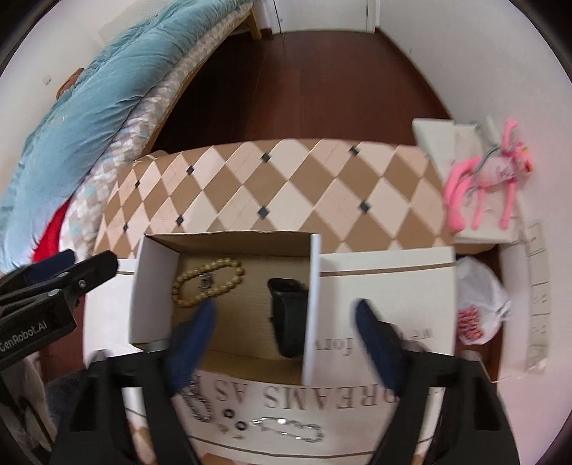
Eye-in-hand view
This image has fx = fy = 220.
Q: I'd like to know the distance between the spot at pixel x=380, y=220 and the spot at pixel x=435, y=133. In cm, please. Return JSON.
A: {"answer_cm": 57.7}
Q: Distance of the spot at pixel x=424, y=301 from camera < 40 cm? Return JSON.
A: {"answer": true}
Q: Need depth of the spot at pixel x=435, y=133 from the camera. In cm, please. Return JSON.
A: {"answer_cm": 52.4}
